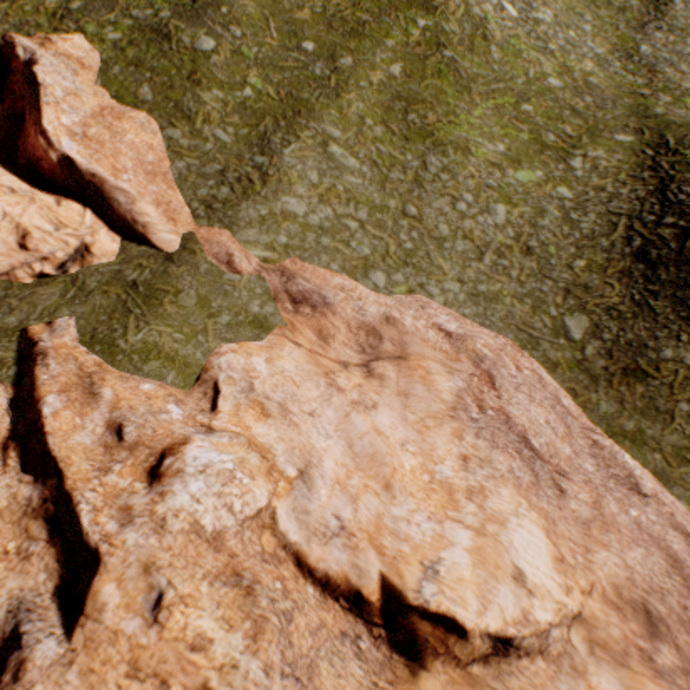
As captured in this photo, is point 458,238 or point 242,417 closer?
point 242,417

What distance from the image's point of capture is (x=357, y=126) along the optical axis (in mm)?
31237

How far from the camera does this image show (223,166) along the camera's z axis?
2773 cm

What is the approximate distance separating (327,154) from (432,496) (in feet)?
63.0

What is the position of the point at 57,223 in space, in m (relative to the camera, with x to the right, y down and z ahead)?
(-13.24, -5.58, 23.46)

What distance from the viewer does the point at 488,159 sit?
106 ft

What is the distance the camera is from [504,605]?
17526mm

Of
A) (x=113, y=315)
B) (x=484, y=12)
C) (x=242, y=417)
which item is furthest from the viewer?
(x=484, y=12)

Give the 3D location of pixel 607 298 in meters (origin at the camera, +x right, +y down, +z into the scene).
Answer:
(13.23, -2.37, 28.70)

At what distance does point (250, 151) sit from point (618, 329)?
827 inches

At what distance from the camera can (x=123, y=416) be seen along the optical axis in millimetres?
18304

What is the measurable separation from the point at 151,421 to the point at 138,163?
47.3 feet

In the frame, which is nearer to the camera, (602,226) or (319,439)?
(319,439)

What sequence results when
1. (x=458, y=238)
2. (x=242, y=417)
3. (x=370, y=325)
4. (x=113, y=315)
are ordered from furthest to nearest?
(x=458, y=238), (x=370, y=325), (x=113, y=315), (x=242, y=417)

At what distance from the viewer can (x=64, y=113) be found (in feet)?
84.2

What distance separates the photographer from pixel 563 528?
2025cm

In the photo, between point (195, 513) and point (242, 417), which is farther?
point (242, 417)

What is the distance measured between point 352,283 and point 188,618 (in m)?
16.3

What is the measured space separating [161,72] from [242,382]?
2117 centimetres

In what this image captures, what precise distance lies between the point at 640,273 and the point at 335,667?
80.0 feet

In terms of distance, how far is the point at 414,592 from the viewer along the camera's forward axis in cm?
1672

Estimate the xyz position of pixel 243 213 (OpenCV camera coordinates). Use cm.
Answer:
(-511, -652, 2616)

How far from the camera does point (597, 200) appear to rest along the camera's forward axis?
3206 centimetres
